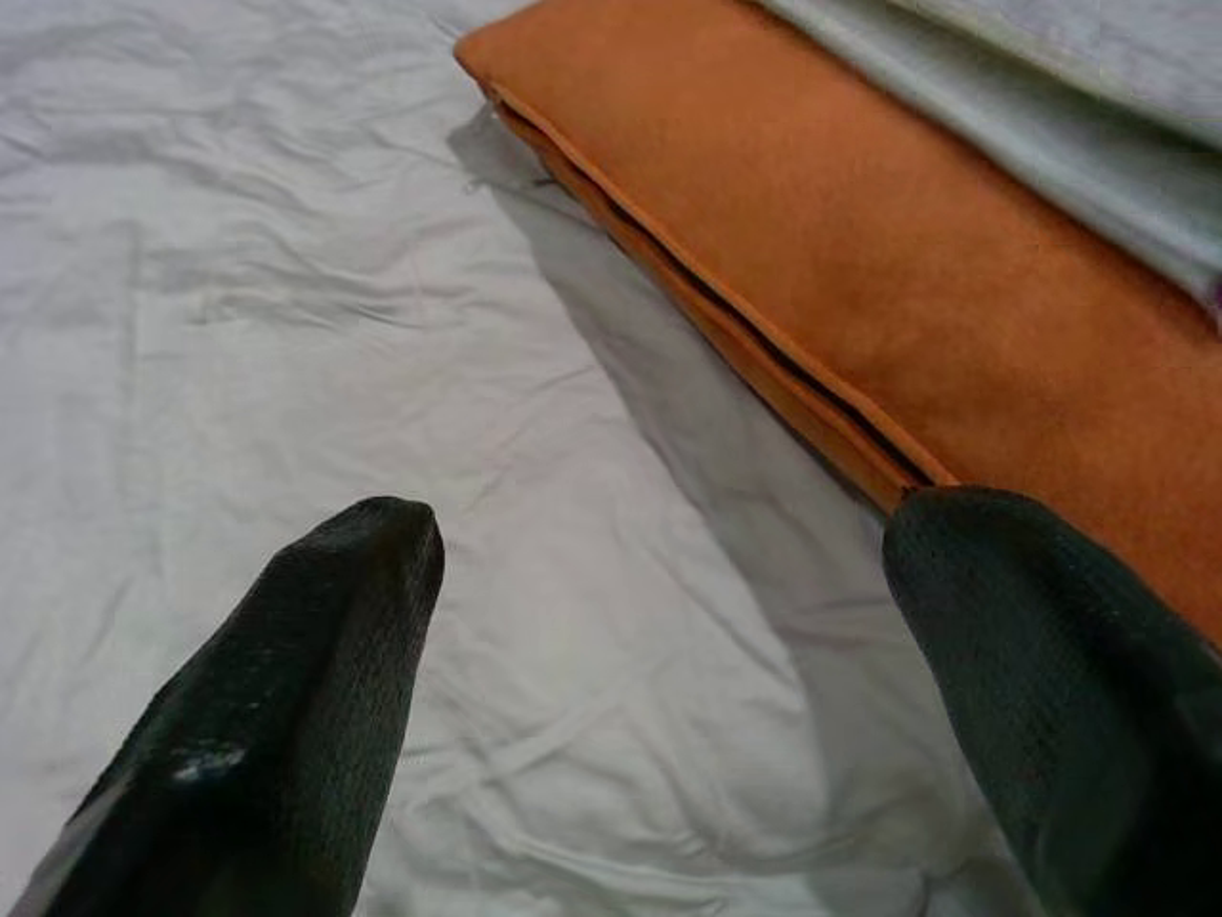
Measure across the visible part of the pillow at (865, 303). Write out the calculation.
Actual size ~ 10.8 cm
Endpoints: (787, 419), (972, 149)
Apparent size = sqrt((972 - 787)**2 + (419 - 149)**2) = 327 px
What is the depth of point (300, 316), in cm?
40.4
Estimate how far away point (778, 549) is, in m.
0.339
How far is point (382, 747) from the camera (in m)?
0.078
